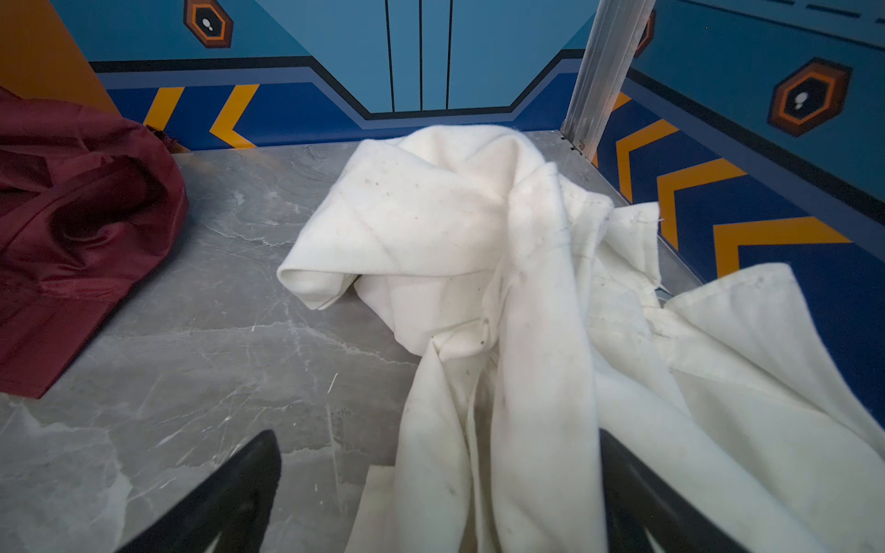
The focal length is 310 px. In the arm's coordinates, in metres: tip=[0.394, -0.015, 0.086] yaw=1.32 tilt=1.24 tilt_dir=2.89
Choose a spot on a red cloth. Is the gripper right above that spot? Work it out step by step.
Red cloth: pixel (93, 200)
Spot straight below the gripper: (428, 464)
Offset right in the picture ~ -0.262 m
Offset up in the picture ~ 0.177 m
Picture right, in the arm's axes = (cos(yaw), sin(yaw)) = (cos(1.32), sin(1.32)) = (0.248, 0.969)
Picture up, in the arm's axes = (-sin(yaw), cos(yaw)) = (-0.969, 0.248)
Move = offset right * picture right + offset up * picture up = -0.262 * (0.248, 0.969) + 0.177 * (-0.969, 0.248) = (-0.236, -0.210) m
Target = tip + move = (0.394, -0.015) + (-0.236, -0.210) = (0.158, -0.225) m
Length of the move = sqrt((-0.236)**2 + (-0.210)**2) = 0.316 m
Lined up (within 0.02 m)? 0.316 >= 0.02, so no
